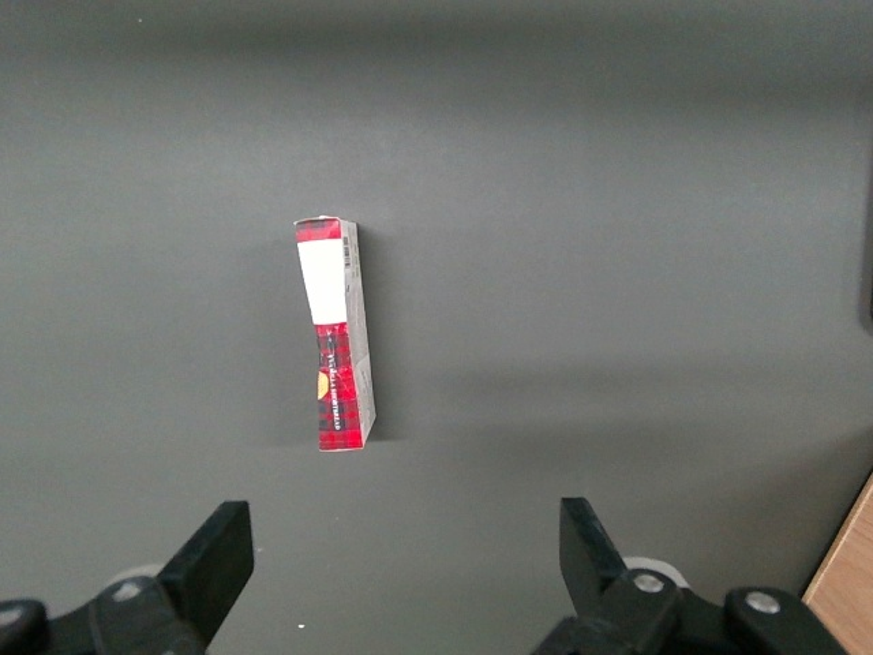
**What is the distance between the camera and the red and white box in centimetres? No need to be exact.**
44 centimetres.

